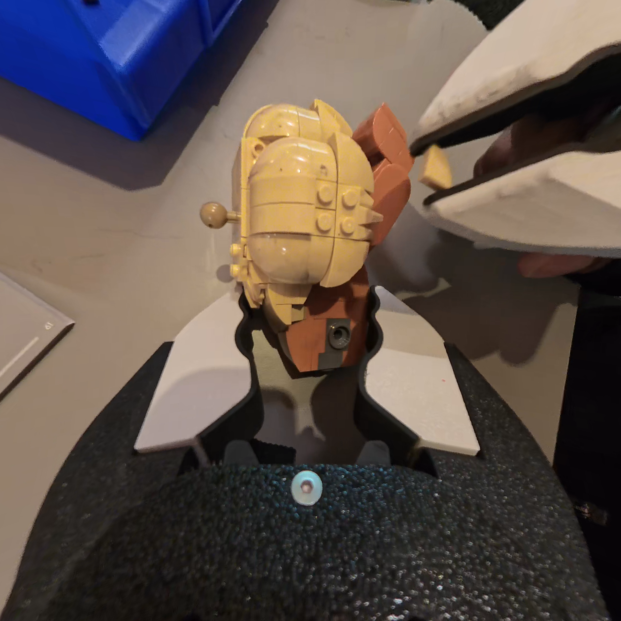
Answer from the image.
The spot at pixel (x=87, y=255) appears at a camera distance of 13 centimeters.
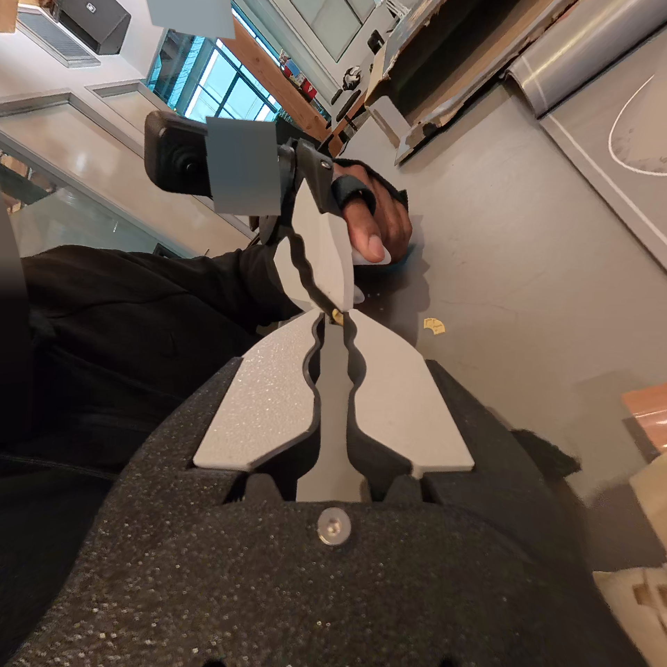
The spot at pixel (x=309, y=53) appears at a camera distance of 473 centimeters.
